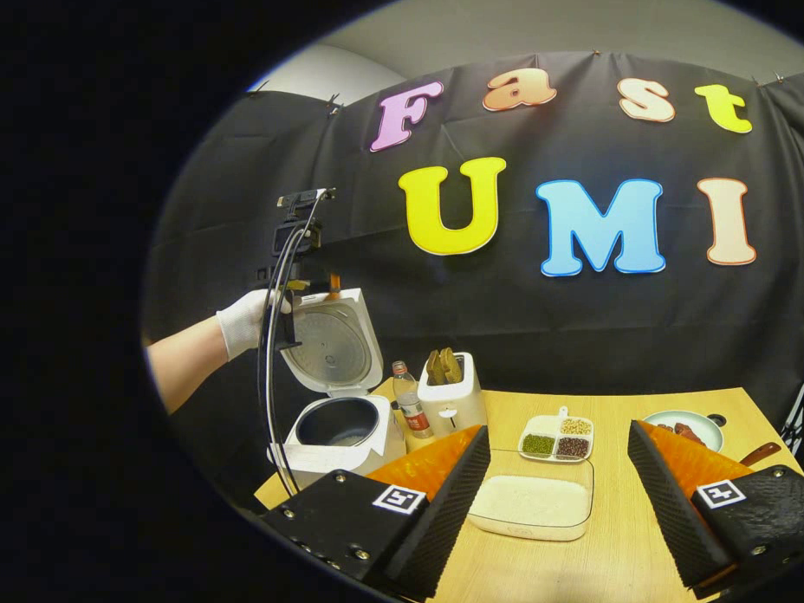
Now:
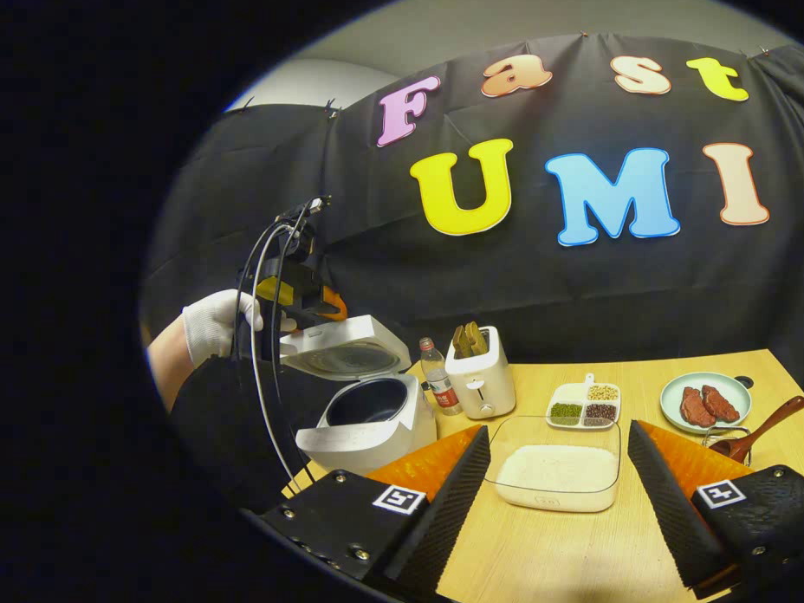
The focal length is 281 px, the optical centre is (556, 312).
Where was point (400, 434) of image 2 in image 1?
[371, 460]
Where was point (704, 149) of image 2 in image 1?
[699, 183]
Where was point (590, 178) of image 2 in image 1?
[580, 207]
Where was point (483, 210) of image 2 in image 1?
[467, 232]
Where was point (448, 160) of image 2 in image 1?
[438, 175]
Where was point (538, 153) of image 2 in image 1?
[530, 176]
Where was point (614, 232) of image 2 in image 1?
[599, 265]
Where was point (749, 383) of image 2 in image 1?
[722, 421]
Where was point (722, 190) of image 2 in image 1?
[712, 227]
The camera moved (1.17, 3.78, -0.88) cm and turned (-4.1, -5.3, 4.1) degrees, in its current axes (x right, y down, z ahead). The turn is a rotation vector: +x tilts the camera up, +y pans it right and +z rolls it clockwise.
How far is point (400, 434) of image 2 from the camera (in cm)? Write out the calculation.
Match in image 1: (371, 460)
Lens distortion: too large to triangulate
Depth ≈ 34.2 cm
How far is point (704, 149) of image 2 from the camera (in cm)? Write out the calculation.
Match in image 1: (699, 183)
Lens distortion: too large to triangulate
Depth ≈ 58.8 cm
